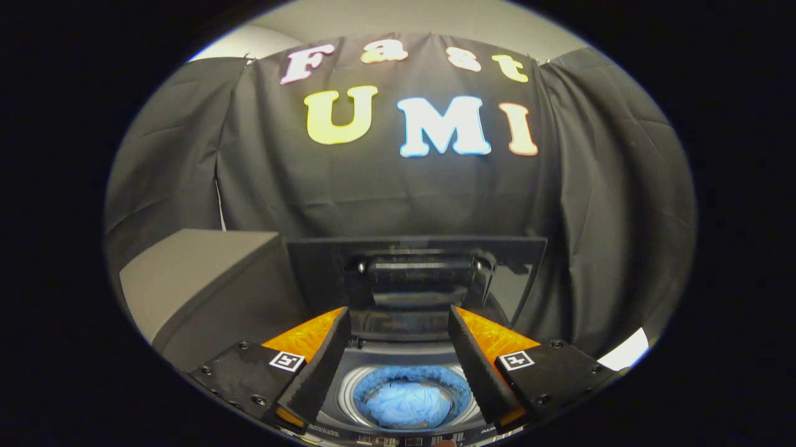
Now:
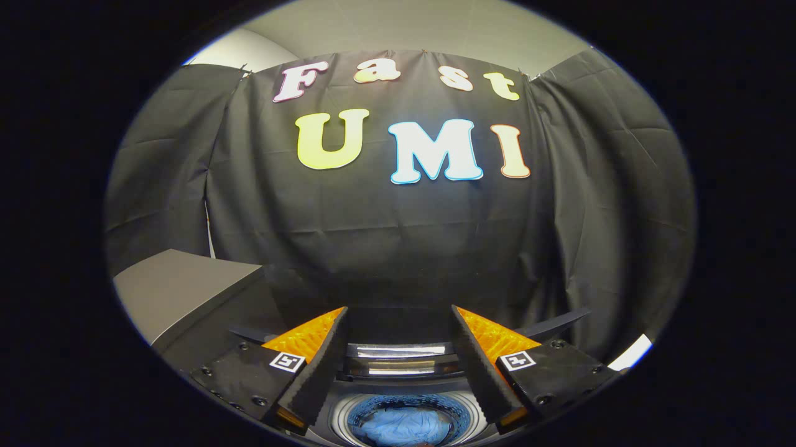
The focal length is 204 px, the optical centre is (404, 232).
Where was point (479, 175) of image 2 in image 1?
[487, 150]
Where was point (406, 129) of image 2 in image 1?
[414, 104]
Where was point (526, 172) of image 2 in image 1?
[534, 150]
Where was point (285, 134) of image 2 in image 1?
[293, 112]
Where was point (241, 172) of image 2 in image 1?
[251, 151]
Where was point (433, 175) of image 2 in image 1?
[441, 148]
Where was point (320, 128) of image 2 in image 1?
[329, 105]
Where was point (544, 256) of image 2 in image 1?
[549, 233]
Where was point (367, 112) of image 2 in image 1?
[375, 89]
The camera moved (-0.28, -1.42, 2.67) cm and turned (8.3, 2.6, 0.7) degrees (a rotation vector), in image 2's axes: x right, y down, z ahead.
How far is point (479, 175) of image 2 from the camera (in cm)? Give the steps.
Same point in image 1: (487, 150)
Lens distortion: too large to triangulate
Depth by eye ≈ 75.9 cm
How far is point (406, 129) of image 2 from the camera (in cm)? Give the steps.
Same point in image 1: (414, 104)
Lens distortion: too large to triangulate
Depth by eye ≈ 73.5 cm
